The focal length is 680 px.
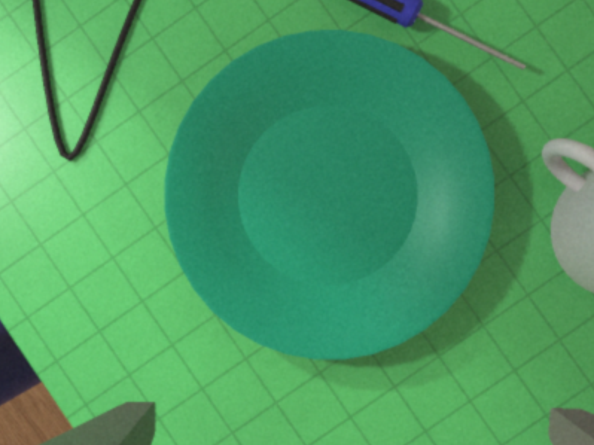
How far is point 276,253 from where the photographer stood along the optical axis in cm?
44.3

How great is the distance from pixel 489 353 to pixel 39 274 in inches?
11.79

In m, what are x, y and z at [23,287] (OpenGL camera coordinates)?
(-0.182, -0.043, -0.453)

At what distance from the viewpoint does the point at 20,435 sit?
1.086 m

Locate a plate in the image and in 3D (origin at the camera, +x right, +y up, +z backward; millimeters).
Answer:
(329, 194), at (21, 18, -441)

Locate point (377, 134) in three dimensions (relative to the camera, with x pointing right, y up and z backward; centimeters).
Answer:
(5.2, 5.7, -44.0)

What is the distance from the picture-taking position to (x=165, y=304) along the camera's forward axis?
449 mm

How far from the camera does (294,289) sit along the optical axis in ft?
1.442

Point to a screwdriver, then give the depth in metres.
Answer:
[390, 0], 0.421 metres

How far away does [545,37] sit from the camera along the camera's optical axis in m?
0.440

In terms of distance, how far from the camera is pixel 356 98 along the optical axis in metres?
0.438

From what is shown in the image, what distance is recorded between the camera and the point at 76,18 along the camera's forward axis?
1.480ft

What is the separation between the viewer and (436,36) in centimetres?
44.2

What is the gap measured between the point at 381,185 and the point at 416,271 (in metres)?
0.059

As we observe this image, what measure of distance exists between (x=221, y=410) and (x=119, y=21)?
0.870 feet

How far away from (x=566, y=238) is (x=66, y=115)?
1.080 ft
